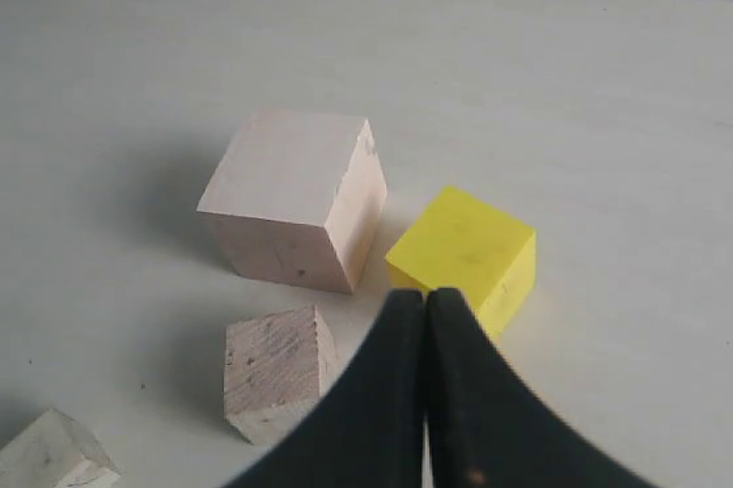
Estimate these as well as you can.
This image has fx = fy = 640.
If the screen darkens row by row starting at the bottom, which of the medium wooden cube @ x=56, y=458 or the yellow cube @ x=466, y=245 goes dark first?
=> the medium wooden cube
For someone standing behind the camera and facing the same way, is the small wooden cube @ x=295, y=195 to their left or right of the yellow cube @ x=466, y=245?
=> left
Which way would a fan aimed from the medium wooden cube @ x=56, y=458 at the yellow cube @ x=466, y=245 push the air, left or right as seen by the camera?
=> right
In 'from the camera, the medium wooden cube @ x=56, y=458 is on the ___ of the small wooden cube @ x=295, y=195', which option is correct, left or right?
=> left
